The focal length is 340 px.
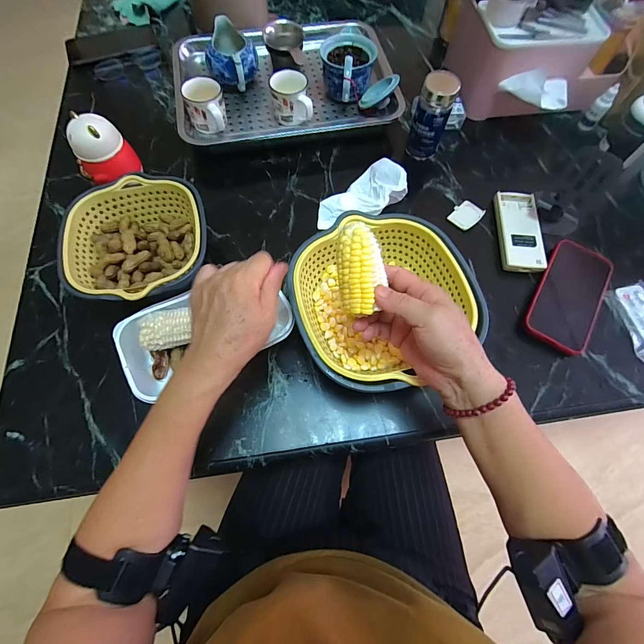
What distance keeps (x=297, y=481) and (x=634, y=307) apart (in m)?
0.510

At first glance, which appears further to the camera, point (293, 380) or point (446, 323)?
point (293, 380)

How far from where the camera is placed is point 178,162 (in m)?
0.545

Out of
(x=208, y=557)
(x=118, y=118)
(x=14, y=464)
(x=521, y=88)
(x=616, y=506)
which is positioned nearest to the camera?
(x=208, y=557)

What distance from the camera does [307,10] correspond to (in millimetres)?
711

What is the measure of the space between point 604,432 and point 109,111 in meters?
1.286

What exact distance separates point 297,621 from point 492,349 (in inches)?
14.07

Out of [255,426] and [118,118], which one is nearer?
[255,426]

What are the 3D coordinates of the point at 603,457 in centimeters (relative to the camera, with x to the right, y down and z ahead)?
(70.4, 33.9, 84.9)

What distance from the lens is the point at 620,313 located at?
1.477ft

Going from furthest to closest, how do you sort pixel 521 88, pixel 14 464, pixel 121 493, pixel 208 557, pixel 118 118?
pixel 118 118 → pixel 521 88 → pixel 14 464 → pixel 208 557 → pixel 121 493

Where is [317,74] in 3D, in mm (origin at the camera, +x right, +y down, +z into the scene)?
(-8, -433, 593)

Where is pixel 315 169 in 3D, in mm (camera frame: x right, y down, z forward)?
(-11, -244, 544)

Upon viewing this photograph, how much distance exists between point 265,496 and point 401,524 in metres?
0.181

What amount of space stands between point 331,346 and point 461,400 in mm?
156

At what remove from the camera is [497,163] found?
565mm

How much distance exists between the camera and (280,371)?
1.370 ft

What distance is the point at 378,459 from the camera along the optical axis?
0.476 meters

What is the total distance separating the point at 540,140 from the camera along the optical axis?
0.578m

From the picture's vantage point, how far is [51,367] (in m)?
0.416

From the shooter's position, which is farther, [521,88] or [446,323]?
[521,88]

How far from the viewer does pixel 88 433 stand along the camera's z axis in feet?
1.271

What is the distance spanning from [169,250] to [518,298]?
47.2 cm
